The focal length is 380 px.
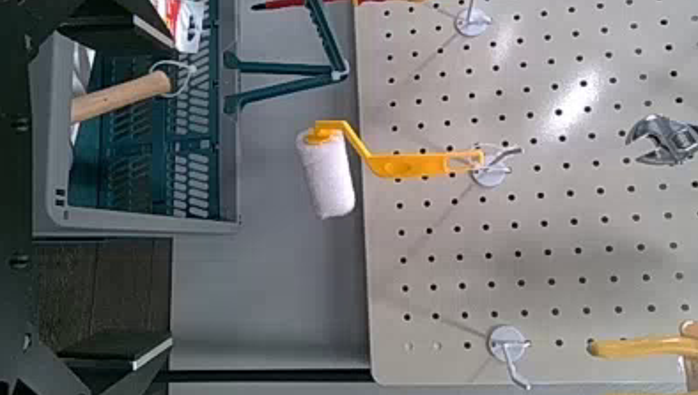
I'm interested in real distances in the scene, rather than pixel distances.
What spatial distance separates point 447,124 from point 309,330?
0.931 ft

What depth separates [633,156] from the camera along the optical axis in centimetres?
37.3

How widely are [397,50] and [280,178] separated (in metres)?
0.207

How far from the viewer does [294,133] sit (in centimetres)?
48.5

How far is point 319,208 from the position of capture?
0.358m

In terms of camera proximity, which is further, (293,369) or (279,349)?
(279,349)

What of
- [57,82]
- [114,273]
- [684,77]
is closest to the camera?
[57,82]

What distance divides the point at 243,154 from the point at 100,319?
0.247 meters

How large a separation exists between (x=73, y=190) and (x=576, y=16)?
54.5 centimetres

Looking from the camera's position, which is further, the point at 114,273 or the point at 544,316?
the point at 114,273

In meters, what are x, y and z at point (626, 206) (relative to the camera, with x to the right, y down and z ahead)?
(0.273, 0.009, 0.368)

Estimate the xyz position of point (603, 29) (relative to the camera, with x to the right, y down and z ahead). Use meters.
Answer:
(0.273, -0.181, 0.399)

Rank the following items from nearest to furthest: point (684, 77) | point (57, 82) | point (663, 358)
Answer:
1. point (57, 82)
2. point (663, 358)
3. point (684, 77)

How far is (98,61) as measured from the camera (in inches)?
16.12

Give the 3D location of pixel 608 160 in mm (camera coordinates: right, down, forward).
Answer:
(262, -38, 377)

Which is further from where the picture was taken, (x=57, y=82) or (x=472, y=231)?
(x=472, y=231)

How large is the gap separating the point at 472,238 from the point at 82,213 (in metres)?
0.328

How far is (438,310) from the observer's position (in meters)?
0.386

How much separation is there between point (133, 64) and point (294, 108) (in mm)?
181

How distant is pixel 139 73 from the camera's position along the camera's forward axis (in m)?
0.402

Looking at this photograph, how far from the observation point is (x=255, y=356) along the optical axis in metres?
0.458

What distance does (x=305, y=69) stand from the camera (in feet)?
1.199

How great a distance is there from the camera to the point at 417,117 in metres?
0.422
